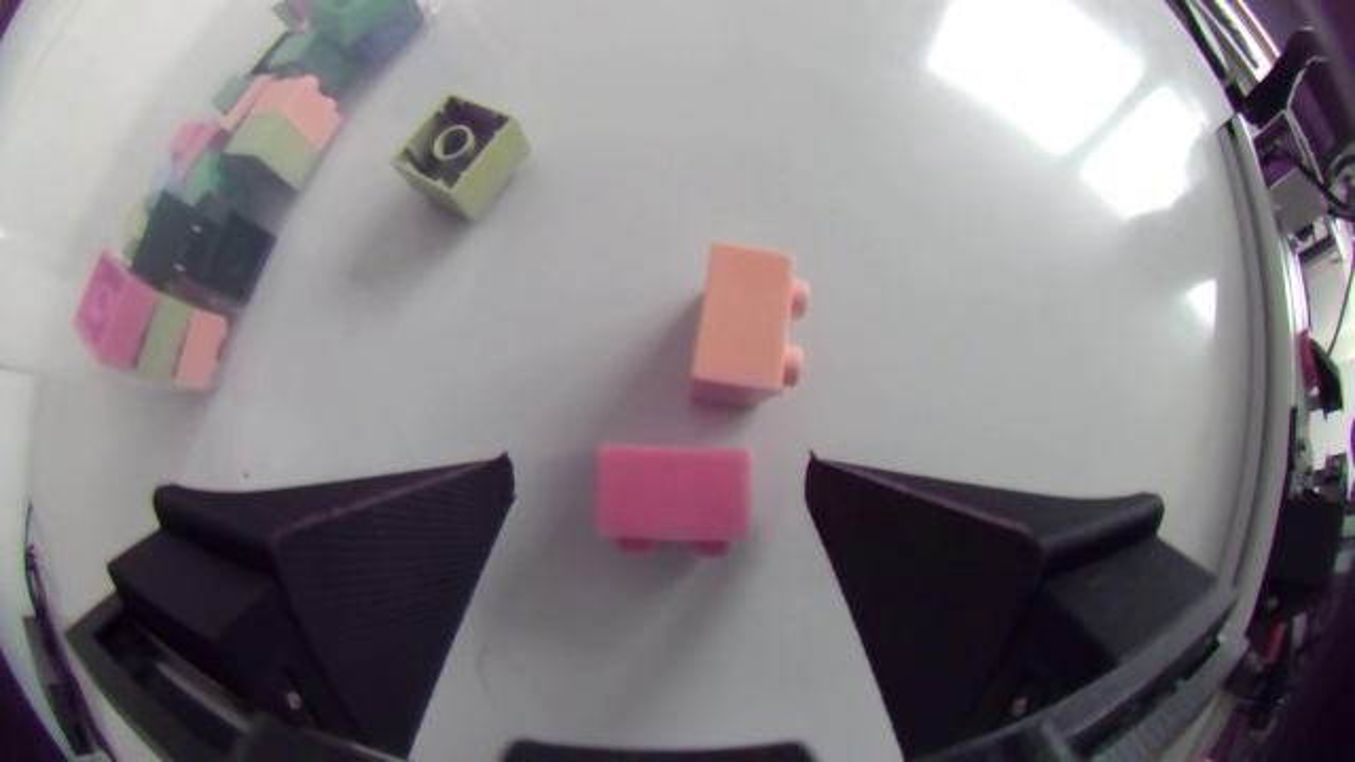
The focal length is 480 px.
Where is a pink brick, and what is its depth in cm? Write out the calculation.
Pixel: (674, 498)
Opposite edges: (598, 497), (750, 501)
Apparent size = sqrt((750 - 598)^2 + (501 - 497)^2) = 152 px
Actual size: about 3.1 cm
Depth = focal length * actual size / apparent size = 480 * 3.1 / 152 = 9.8 cm
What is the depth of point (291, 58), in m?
0.122
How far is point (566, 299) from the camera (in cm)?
13.7
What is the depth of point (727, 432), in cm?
12.6
